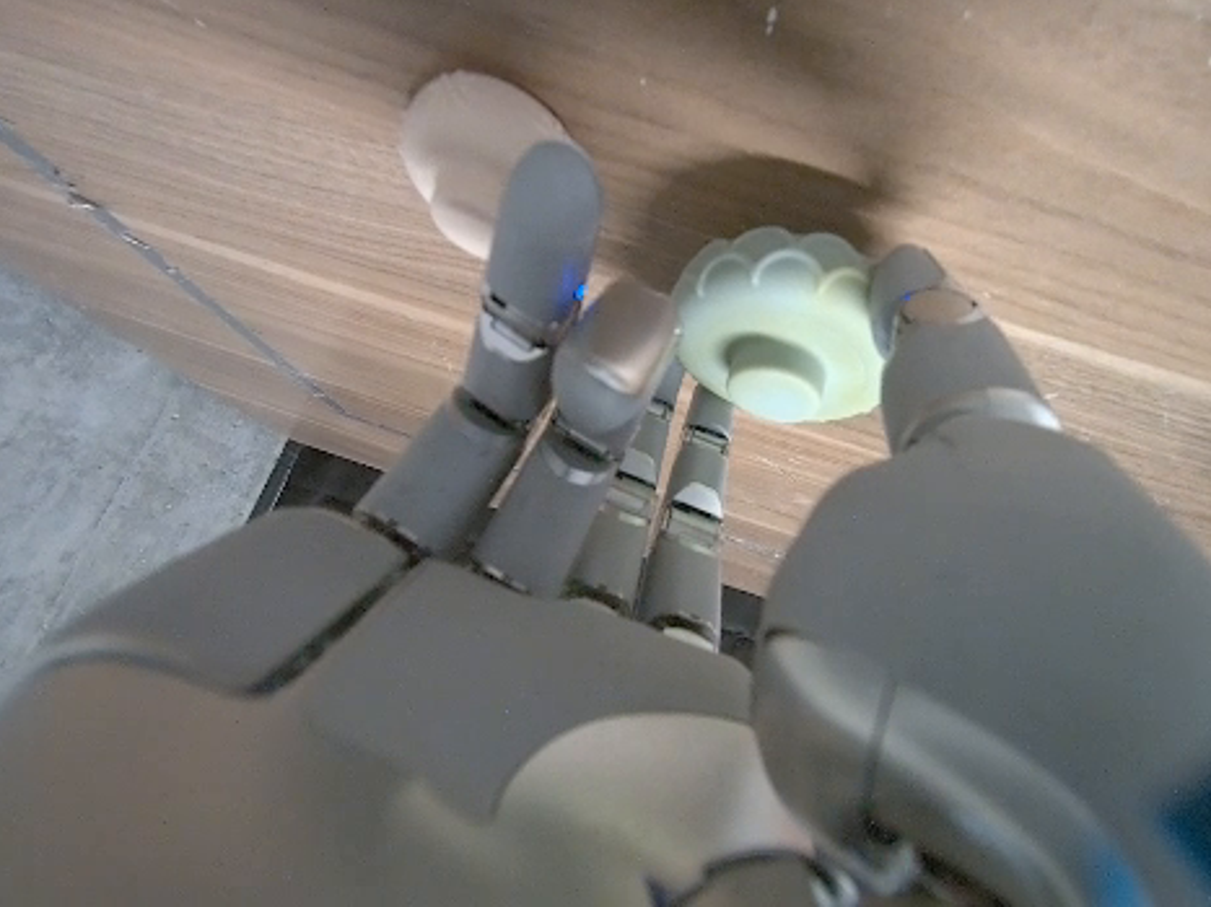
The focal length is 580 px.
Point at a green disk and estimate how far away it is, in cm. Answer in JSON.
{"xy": [774, 330], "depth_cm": 13.1}
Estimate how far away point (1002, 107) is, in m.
0.110
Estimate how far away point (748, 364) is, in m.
0.134
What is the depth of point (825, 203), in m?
0.144
